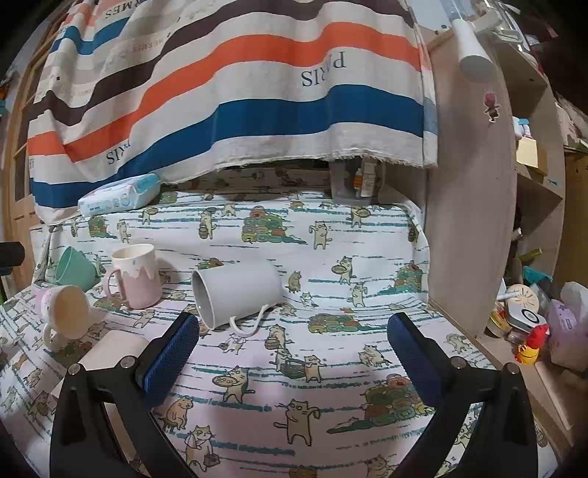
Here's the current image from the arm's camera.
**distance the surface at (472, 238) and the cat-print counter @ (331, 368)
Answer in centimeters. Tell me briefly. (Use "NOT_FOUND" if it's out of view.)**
Somewhere around 26.8 cm.

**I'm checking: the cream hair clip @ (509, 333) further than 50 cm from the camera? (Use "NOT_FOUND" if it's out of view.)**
NOT_FOUND

